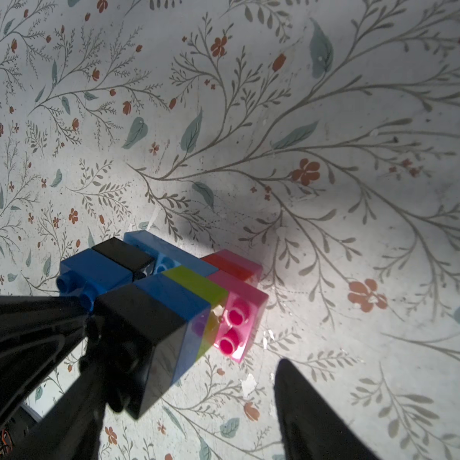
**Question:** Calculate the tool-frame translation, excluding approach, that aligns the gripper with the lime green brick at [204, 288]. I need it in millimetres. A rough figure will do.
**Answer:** 3 millimeters right, then 7 millimeters up

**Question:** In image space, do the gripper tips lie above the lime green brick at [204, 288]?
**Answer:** no

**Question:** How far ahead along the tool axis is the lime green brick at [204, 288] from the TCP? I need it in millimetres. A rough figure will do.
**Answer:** about 36 millimeters

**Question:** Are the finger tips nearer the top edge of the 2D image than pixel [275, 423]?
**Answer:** yes

